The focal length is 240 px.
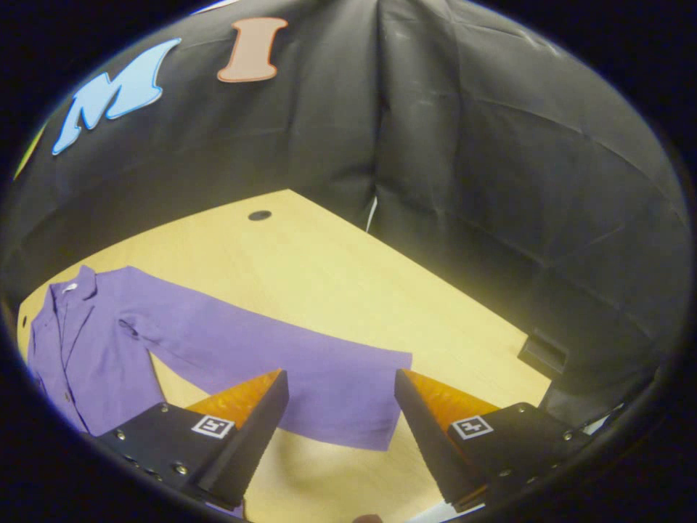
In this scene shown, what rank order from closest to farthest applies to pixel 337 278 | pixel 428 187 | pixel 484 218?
1. pixel 337 278
2. pixel 484 218
3. pixel 428 187

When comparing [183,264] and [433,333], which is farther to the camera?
[183,264]

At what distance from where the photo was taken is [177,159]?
1.250ft

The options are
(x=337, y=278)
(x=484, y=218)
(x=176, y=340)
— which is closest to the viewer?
(x=176, y=340)

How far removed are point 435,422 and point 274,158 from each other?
2.133 ft

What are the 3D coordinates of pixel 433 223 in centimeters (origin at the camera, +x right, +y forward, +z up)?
(20.9, 53.7, 10.7)

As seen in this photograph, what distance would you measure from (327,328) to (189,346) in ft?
0.510

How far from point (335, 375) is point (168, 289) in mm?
263

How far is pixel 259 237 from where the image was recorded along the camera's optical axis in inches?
15.06

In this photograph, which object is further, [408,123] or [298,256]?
[408,123]

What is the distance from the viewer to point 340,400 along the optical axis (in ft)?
0.543

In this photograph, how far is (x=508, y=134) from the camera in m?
0.313

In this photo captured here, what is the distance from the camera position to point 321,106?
0.482 m

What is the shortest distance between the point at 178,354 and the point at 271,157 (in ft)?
1.811

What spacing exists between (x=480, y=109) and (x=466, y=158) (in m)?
0.143

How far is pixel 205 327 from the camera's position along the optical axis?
0.707ft

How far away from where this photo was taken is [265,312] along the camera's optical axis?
0.807 ft

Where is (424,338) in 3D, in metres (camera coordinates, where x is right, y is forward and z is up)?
(0.081, 0.227, -0.092)

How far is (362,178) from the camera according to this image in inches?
24.72

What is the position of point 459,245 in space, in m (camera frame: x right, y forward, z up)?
(0.261, 0.503, 0.043)

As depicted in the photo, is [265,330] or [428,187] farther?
[428,187]

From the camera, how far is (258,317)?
23.9 cm
